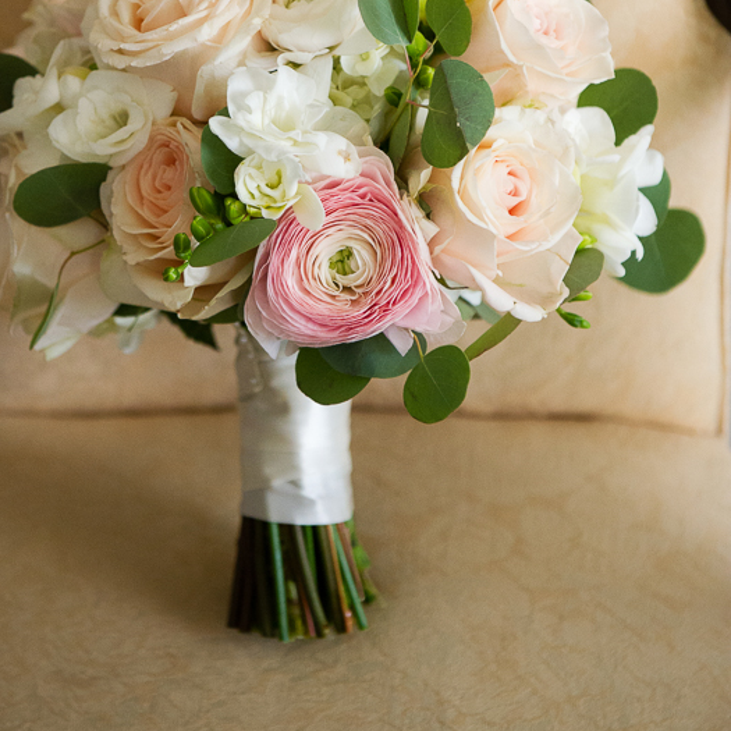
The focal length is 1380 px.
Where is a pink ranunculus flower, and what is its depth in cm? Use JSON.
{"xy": [351, 270], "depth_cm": 42.8}
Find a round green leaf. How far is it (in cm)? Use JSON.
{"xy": [456, 113], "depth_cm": 42.8}
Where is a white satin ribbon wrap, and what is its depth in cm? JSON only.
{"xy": [290, 444], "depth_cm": 52.0}
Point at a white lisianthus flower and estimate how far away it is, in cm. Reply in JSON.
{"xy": [614, 185], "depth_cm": 46.7}
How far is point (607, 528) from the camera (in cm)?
56.8
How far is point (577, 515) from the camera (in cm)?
57.8
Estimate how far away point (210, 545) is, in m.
0.576
